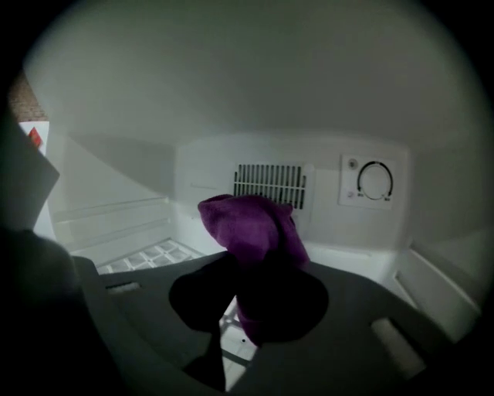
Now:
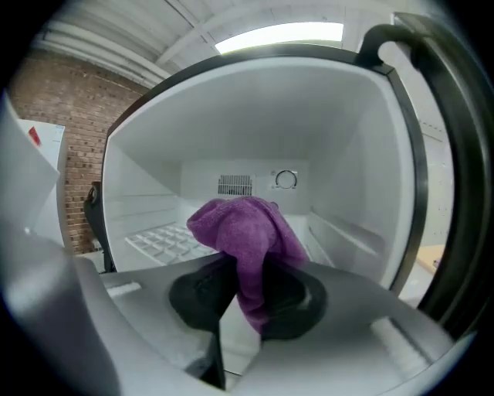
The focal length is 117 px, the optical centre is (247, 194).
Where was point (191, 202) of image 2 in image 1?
[192, 208]
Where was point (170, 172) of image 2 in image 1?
[156, 163]
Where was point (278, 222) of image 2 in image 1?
moved
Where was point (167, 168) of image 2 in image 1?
[150, 158]
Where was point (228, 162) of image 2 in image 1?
[253, 139]
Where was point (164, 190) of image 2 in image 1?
[146, 193]
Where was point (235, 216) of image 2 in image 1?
moved
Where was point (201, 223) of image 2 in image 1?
moved
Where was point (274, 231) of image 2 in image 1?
moved
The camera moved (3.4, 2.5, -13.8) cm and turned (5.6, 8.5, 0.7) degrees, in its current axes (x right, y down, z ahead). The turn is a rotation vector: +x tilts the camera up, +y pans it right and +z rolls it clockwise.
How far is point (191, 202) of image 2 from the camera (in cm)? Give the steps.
Same point in image 1: (192, 208)
Lens distortion: small
Corrected for the turn = (192, 208) rotated by (-5.6, -8.5, -0.7) degrees = (168, 222)
Parallax in x = 168 - 191 = -23 px
Pixels from centre = 168 - 247 = -79 px
Depth = (focal length · move right - pixels from centre · move ahead) / parallax = (117 · 3.4 - (-79) · (-13.8)) / (-23) = (397.8 - 1090.2) / (-23) = -692.4 / (-23) = 30.1 cm
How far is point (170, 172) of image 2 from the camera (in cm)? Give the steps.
Same point in image 1: (156, 163)
Lens distortion: too large to triangulate
Estimated depth ≈ 28.0 cm
